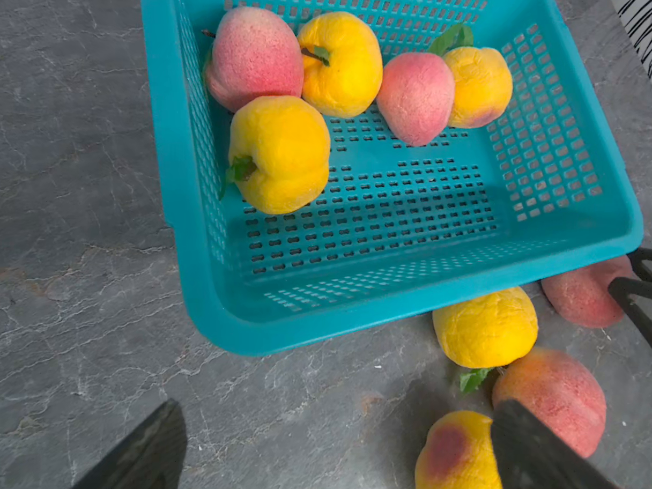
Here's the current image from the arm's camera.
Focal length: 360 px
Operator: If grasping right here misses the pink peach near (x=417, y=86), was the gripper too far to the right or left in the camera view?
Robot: left
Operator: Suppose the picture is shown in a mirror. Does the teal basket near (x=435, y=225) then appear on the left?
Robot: yes
